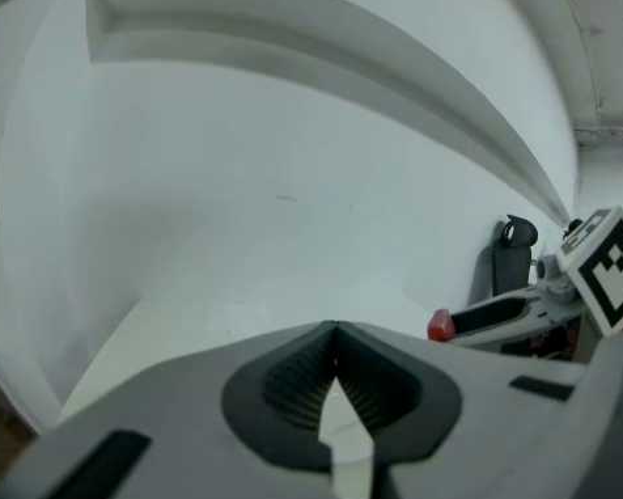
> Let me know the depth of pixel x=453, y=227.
644 millimetres
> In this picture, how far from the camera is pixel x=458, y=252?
696 millimetres
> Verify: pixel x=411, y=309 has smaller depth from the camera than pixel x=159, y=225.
nope
